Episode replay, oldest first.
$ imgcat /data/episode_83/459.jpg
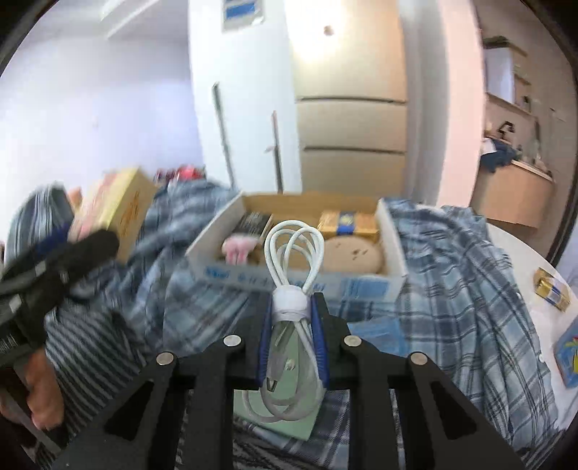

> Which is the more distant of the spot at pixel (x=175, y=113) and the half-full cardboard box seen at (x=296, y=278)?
The spot at pixel (x=175, y=113)
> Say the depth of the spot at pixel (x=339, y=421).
124 millimeters
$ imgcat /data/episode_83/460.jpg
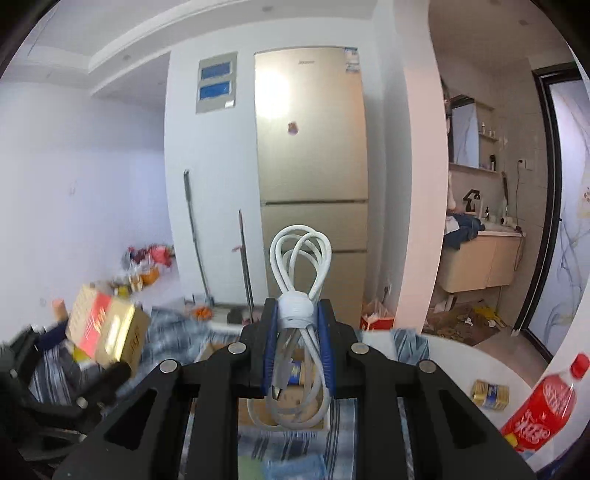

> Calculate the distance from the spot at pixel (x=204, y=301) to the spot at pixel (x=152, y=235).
1869 millimeters
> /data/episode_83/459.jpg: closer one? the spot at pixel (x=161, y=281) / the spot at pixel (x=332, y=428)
The spot at pixel (x=332, y=428)
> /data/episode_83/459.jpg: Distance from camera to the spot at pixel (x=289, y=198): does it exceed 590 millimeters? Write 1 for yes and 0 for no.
0
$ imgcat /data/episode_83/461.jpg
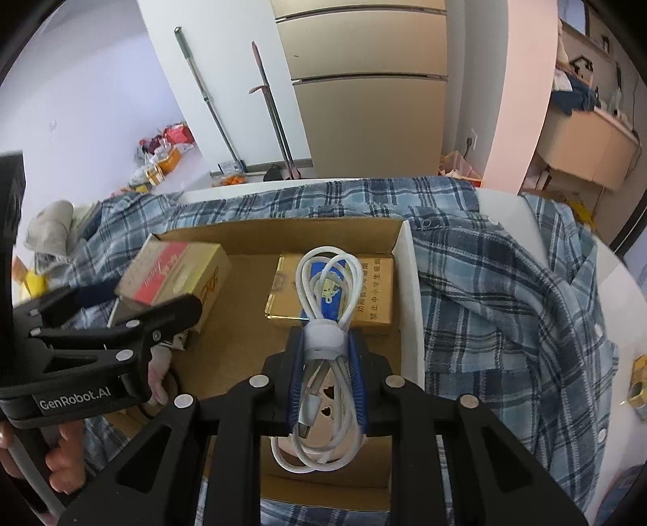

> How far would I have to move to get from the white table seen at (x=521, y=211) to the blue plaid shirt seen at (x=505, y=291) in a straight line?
141 millimeters
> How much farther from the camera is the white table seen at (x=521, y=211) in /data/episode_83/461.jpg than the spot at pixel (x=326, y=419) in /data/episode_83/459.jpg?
86 millimeters
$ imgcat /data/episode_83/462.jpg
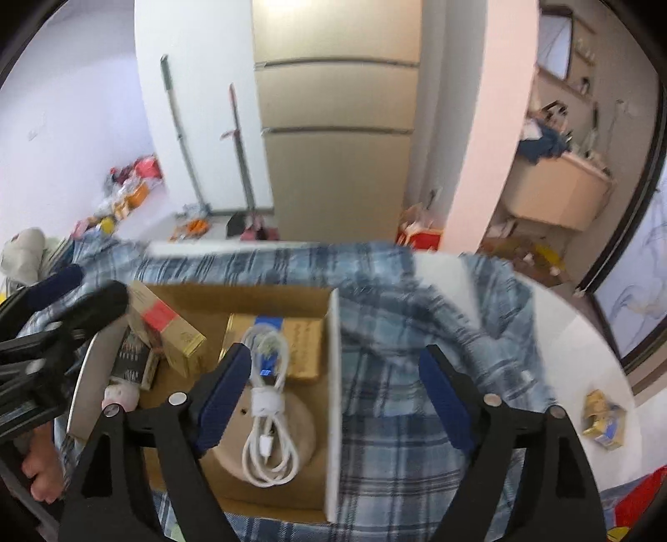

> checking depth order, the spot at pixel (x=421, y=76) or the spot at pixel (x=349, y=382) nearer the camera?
The spot at pixel (x=349, y=382)
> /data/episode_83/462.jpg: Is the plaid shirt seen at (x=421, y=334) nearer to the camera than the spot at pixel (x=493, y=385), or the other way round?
The spot at pixel (x=493, y=385)
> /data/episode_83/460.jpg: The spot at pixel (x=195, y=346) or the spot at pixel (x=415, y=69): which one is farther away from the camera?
The spot at pixel (x=415, y=69)
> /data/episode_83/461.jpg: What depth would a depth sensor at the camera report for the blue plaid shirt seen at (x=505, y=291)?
149 millimeters
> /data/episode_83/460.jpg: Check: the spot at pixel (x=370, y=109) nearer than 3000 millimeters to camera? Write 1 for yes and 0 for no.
1
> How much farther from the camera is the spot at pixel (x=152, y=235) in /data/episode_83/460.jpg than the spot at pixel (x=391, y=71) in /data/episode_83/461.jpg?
2424 millimeters
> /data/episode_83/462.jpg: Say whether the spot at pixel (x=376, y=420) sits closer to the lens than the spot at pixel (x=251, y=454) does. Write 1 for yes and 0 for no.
0
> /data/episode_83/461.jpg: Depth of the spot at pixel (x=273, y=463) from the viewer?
125 millimeters
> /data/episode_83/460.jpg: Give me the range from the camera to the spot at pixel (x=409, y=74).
854 millimeters
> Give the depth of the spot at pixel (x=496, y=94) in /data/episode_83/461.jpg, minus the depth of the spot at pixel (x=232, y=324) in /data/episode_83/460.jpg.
-1088 millimeters
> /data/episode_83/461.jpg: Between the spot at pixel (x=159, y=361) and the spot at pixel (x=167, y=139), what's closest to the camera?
The spot at pixel (x=159, y=361)
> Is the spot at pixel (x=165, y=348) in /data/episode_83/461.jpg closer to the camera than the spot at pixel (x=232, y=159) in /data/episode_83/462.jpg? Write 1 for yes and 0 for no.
1
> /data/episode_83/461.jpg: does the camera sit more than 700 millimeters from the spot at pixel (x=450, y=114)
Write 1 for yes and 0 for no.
1
